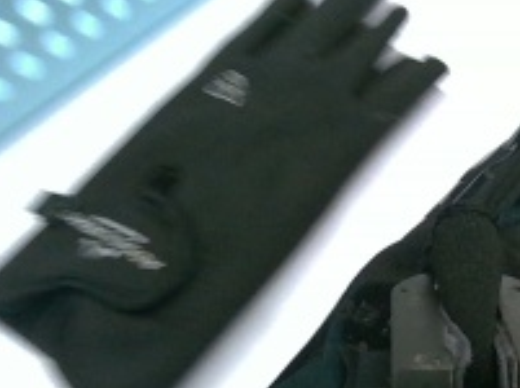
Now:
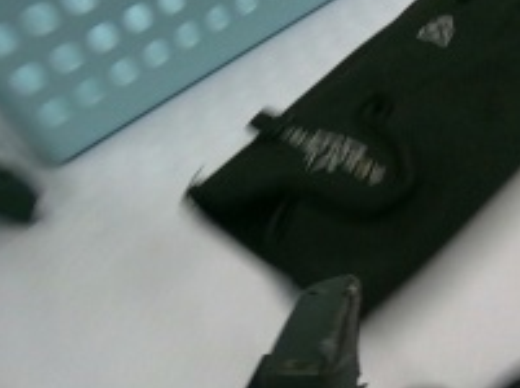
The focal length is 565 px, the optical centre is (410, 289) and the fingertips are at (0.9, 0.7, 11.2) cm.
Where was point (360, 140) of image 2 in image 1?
[143, 224]
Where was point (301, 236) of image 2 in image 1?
[82, 332]
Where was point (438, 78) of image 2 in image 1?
[224, 146]
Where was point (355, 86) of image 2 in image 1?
[142, 160]
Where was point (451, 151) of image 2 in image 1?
[233, 227]
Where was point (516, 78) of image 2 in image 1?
[303, 140]
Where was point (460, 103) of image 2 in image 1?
[246, 172]
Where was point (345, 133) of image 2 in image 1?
[127, 217]
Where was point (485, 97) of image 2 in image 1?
[271, 163]
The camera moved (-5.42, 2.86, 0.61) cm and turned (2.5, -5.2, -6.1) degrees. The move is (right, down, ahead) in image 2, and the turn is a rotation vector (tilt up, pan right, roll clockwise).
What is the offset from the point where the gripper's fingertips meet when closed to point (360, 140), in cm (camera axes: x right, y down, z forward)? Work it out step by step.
In image 1: (143, 224)
Lens distortion: small
Corrected for the turn = (143, 224) rotated by (-2.5, 5.2, 6.1) degrees = (211, 227)
Parallax in x = 211 − 360 = -149 px
Pixels from centre = 211 − 410 = -199 px
Depth = (focal length × move right − pixels from centre × move ahead) ÷ parallax = (565 × (-5.42) − (-199) × 0.61) ÷ (-149) = (-3062.3 − (-121.39)) ÷ (-149) = -2940.91 ÷ (-149) = 19.7 cm
Right of the camera = (x − centre x) × depth ÷ focal length = (360 − 410) × 19.7 ÷ 565 = -1.7 cm
Down from the camera = (y − centre y) × depth ÷ focal length = (140 − 289) × 19.7 ÷ 565 = -5.2 cm
From the fingertips = (right, down, depth) − fingertips = (-1.7, -5.2, 19.7) − (0.9, 0.7, 11.2) = (-2.6, -5.9, 8.5) cm
Would the fingertips close on that exact spot? no
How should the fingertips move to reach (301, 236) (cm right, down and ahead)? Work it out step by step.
In image 1: (82, 332)
Lens distortion: small
Corrected for the turn = (82, 332) rotated by (-2.5, 5.2, 6.1) degrees = (143, 323)
Parallax in x = 143 − 301 = -158 px
Pixels from centre = 143 − 410 = -267 px
Depth = (focal length × move right − pixels from centre × move ahead) ÷ parallax = (565 × (-5.42) − (-267) × 0.61) ÷ (-158) = (-3062.3 − (-162.87)) ÷ (-158) = -2899.43 ÷ (-158) = 18.4 cm
Right of the camera = (x − centre x) × depth ÷ focal length = (301 − 410) × 18.4 ÷ 565 = -3.5 cm
Down from the camera = (y − centre y) × depth ÷ focal length = (236 − 289) × 18.4 ÷ 565 = -1.7 cm
From the fingertips = (right, down, depth) − fingertips = (-3.5, -1.7, 18.4) − (0.9, 0.7, 11.2) = (-4.4, -2.4, 7.2) cm
Would the fingertips close on that exact spot? no
